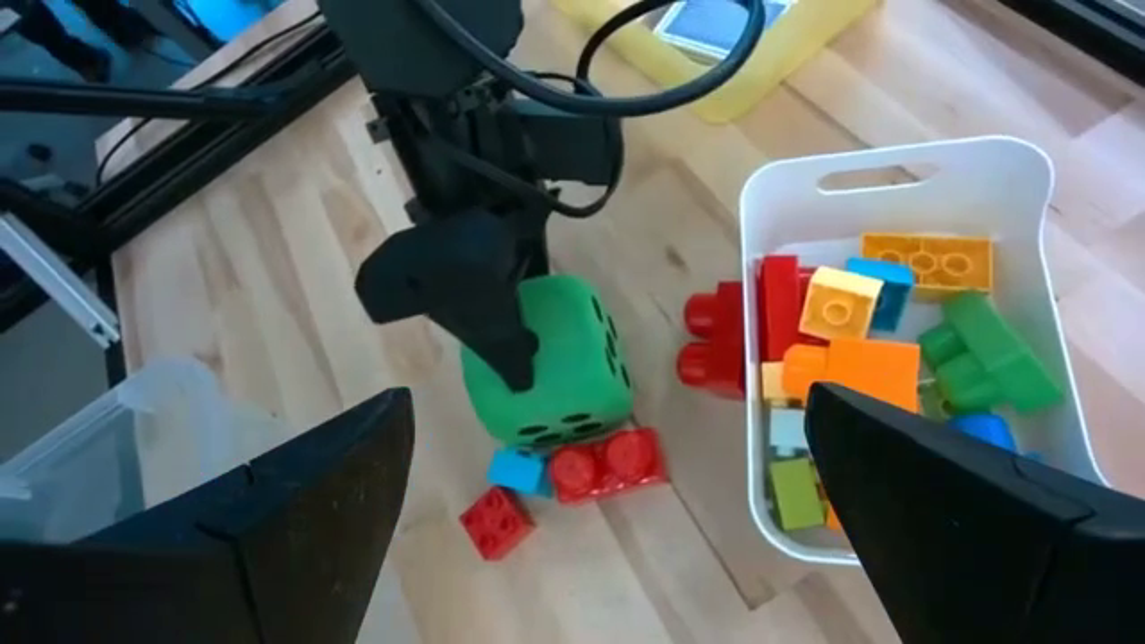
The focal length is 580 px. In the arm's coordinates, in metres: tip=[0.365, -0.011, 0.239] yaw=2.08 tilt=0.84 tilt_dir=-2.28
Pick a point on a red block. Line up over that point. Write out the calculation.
Red block: pixel (605, 467)
Where the gripper would land: (751, 524)
Offset right in the image ≈ -0.072 m
Offset up in the image ≈ 0.030 m
Image right, in the arm's axes = (cos(yaw), sin(yaw)) = (cos(2.08), sin(2.08)) = (-0.487, 0.873)
Image up, in the arm's axes = (-sin(yaw), cos(yaw)) = (-0.873, -0.487)
Move = offset right * image right + offset up * image up = -0.072 * (-0.487, 0.873) + 0.030 * (-0.873, -0.487) = (0.009, -0.077) m
Goal = tip + move = (0.365, -0.011) + (0.009, -0.077) = (0.374, -0.088) m
Distance to move = sqrt(0.009^2 + (-0.077)^2) = 0.078 m
Lined up before moving (within 0.02 m)? 0.078 >= 0.02, so no
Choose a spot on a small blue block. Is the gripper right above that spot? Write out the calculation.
Small blue block: pixel (516, 469)
Where the gripper would land: (751, 524)
Offset right in the image ≈ -0.126 m
Offset up in the image ≈ 0.031 m
Image right, in the arm's axes = (cos(yaw), sin(yaw)) = (cos(2.08), sin(2.08)) = (-0.487, 0.873)
Image up, in the arm's axes = (-sin(yaw), cos(yaw)) = (-0.873, -0.487)
Move = offset right * image right + offset up * image up = -0.126 * (-0.487, 0.873) + 0.031 * (-0.873, -0.487) = (0.034, -0.125) m
Goal = tip + move = (0.365, -0.011) + (0.034, -0.125) = (0.399, -0.136) m
Distance to move = sqrt(0.034^2 + (-0.125)^2) = 0.130 m
Lined up (within 0.02 m)? 0.130 >= 0.02, so no
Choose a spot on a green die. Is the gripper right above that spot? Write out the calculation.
Green die: pixel (544, 380)
Where the gripper would land: (751, 524)
Offset right in the image ≈ -0.090 m
Offset up in the image ≈ 0.069 m
Image right, in the arm's axes = (cos(yaw), sin(yaw)) = (cos(2.08), sin(2.08)) = (-0.487, 0.873)
Image up, in the arm's axes = (-sin(yaw), cos(yaw)) = (-0.873, -0.487)
Move = offset right * image right + offset up * image up = -0.090 * (-0.487, 0.873) + 0.069 * (-0.873, -0.487) = (-0.016, -0.112) m
Goal = tip + move = (0.365, -0.011) + (-0.016, -0.112) = (0.349, -0.123) m
Distance to move = sqrt((-0.016)^2 + (-0.112)^2) = 0.113 m
Lined up (within 0.02 m)? 0.113 >= 0.02, so no
